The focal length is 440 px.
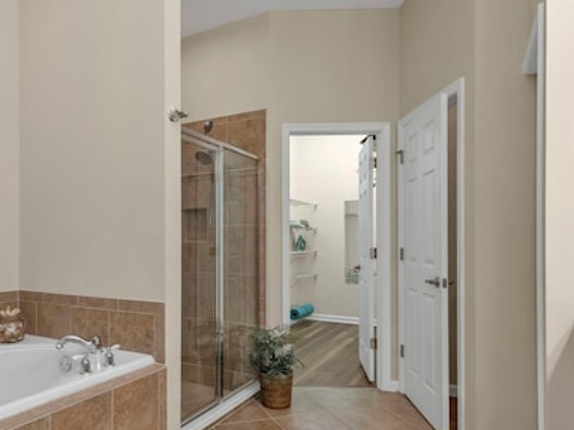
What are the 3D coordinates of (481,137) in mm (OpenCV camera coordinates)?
(985, -396, 2522)

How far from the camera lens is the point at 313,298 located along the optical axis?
6299 mm

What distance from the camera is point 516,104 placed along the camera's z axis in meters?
2.46

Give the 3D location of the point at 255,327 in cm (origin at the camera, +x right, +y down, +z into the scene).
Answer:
(-25, 86, 328)

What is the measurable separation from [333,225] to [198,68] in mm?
3323

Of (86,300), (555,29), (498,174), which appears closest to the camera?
(555,29)

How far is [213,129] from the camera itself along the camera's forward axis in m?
3.59

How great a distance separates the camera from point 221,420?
267cm

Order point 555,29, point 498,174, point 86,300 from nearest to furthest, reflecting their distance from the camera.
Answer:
point 555,29 < point 86,300 < point 498,174

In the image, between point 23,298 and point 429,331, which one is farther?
point 429,331

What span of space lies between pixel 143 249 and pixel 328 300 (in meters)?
4.56

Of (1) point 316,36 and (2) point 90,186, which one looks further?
(1) point 316,36

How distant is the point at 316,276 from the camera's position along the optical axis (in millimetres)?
6359

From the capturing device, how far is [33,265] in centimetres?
225

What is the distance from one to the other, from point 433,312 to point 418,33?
6.07ft

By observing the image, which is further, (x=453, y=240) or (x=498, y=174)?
(x=453, y=240)

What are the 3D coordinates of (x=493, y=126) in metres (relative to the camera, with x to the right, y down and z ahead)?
(1.03, -0.44, 2.50)

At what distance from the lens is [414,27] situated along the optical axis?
3301mm

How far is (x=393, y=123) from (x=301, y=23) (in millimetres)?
1042

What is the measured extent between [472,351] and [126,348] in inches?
71.9

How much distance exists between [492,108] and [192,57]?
239 cm

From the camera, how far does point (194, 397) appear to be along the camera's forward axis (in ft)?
8.25

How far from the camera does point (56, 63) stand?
2.25 m
